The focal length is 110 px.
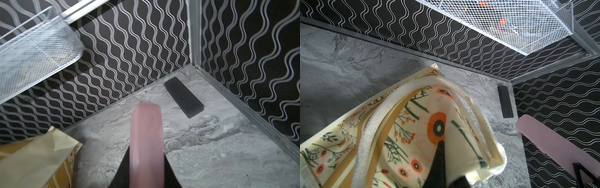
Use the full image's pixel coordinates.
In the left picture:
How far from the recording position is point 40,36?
0.29m

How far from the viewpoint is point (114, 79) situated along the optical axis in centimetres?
55.1

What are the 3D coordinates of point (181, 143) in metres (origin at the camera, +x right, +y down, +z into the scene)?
(0.122, 0.160, 0.357)

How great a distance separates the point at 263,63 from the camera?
10.42 inches

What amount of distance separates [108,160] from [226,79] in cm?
56.3

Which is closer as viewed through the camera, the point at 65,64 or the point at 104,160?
the point at 65,64

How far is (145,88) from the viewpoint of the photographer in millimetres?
578

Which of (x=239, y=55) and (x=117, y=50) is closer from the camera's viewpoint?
(x=239, y=55)

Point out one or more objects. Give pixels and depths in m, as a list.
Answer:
- black block (183, 96): 0.431 m
- pink pencil case (147, 133): 0.078 m

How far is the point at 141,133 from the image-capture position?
0.252ft

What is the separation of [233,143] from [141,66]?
448mm

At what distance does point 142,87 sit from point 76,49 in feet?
1.21

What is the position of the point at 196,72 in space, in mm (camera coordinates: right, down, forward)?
(249, -89, 515)

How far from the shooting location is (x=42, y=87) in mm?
492

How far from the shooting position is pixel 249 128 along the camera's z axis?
0.31 meters

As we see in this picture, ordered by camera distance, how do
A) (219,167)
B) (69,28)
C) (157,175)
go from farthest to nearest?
(69,28) → (219,167) → (157,175)

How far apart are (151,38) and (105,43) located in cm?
20.1

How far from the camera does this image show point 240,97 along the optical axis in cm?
39.6
